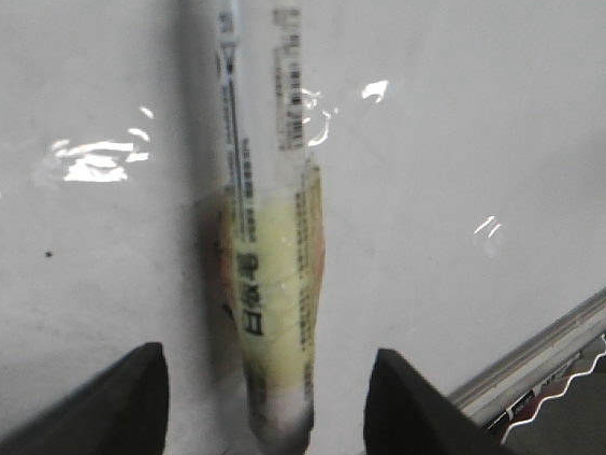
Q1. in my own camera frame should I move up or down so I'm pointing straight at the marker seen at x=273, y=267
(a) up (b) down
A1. (a)

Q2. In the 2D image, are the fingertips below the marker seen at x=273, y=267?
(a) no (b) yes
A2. (b)

